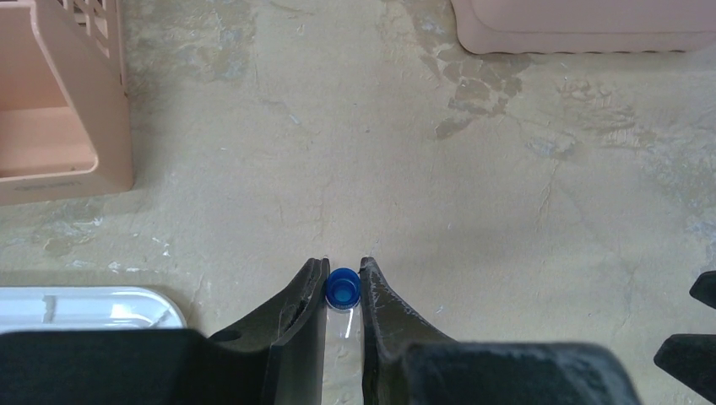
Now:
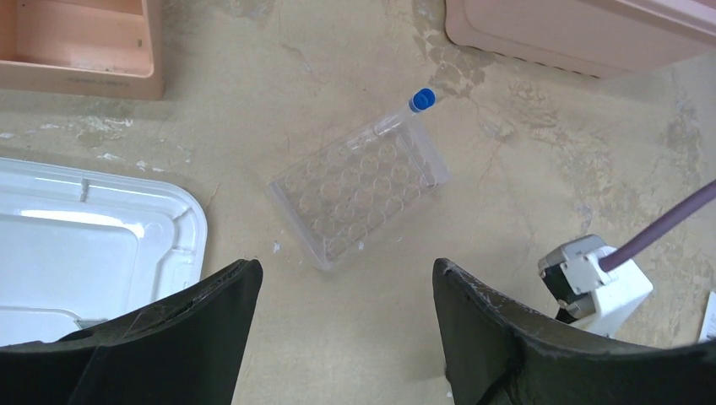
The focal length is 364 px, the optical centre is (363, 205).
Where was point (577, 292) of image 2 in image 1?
moved
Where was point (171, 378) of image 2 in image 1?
on the gripper
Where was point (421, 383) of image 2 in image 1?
out of view
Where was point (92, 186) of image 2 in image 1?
[60, 300]
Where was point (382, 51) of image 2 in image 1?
[384, 81]
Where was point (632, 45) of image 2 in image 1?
out of view
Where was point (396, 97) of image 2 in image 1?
[409, 132]
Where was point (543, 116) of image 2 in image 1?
[613, 116]
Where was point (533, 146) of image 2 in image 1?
[607, 156]
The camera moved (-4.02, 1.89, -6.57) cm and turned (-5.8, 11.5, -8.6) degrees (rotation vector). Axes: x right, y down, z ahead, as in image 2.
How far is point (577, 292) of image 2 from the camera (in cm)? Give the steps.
Match in image 1: it moved, so can't triangulate
Estimated depth ≈ 21.0 cm
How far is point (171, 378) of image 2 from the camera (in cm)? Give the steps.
Match in image 1: it moves with the camera, so can't triangulate
Estimated depth ≈ 8.0 cm
